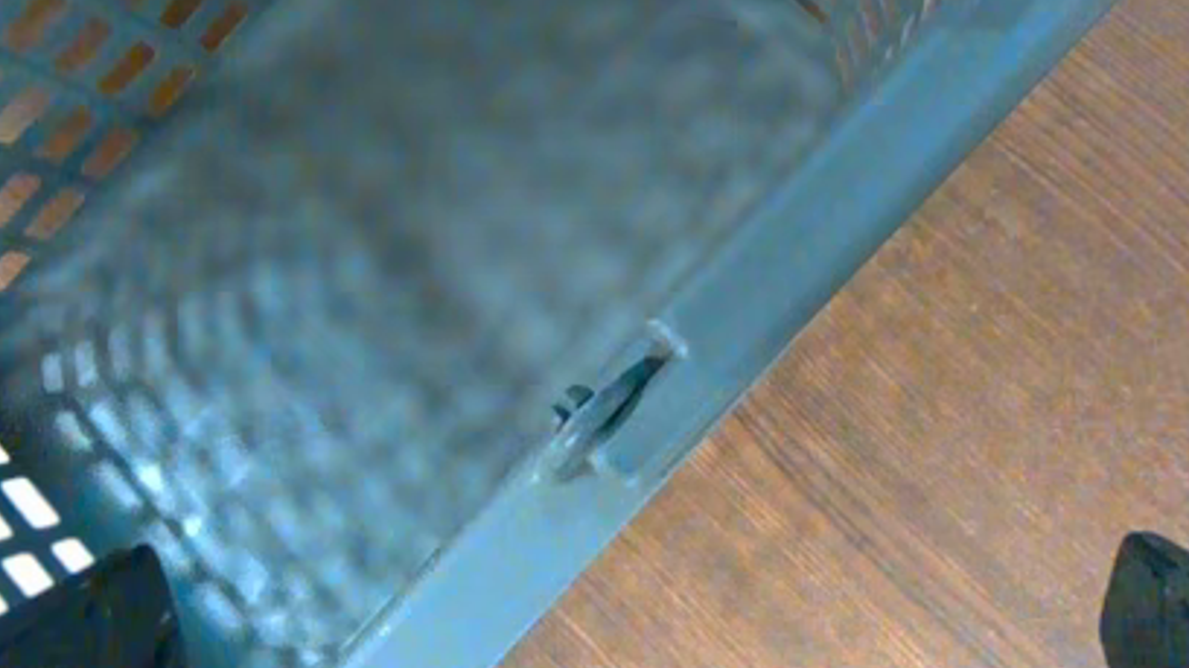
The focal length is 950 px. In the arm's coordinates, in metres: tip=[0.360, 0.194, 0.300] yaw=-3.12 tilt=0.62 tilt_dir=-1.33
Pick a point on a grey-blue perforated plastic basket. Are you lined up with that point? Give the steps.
Grey-blue perforated plastic basket: pixel (881, 112)
Spot straight below the gripper: (757, 450)
Error right in the picture ≈ 0.028 m
Error up in the picture ≈ 0.062 m
Picture right, in the arm's axes = (cos(yaw), sin(yaw)) = (cos(-3.12), sin(-3.12)) = (-1.000, -0.022)
Picture up, in the arm's axes = (-sin(yaw), cos(yaw)) = (0.022, -1.000)
Move = error right × picture right + error up × picture up = 0.028 × (-1.000, -0.022) + 0.062 × (0.022, -1.000) = (-0.027, -0.063) m
Goal = tip + move = (0.360, 0.194) + (-0.027, -0.063) = (0.333, 0.131) m
Length of the move = √((-0.027)² + (-0.063)²) = 0.069 m
Lined up (within 0.02 m)? 0.069 ≥ 0.02, so no
